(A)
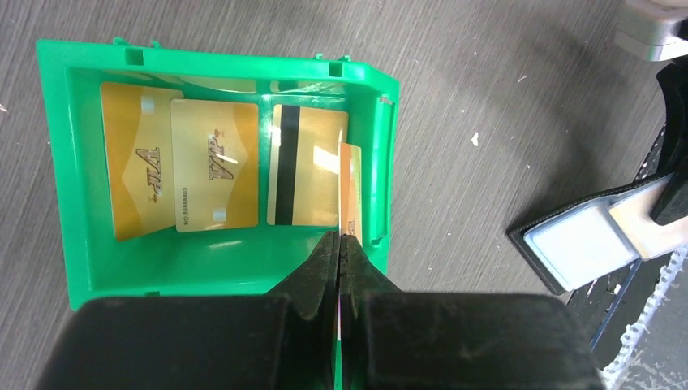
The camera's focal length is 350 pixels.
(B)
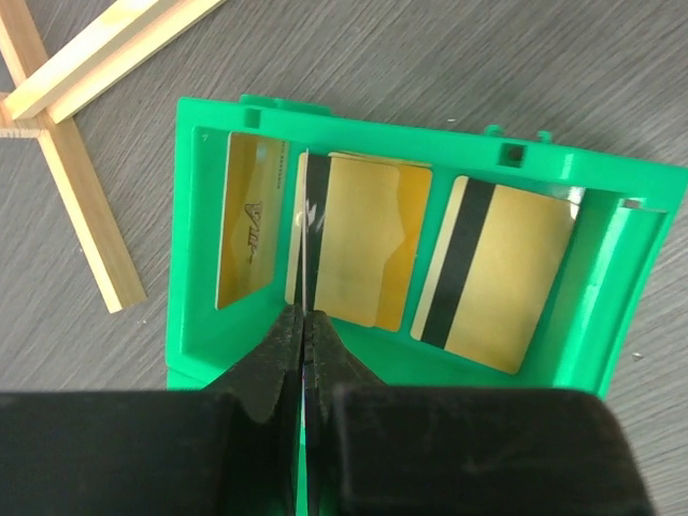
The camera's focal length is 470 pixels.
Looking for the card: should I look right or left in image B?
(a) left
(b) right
(b)
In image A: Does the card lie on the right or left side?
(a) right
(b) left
(b)
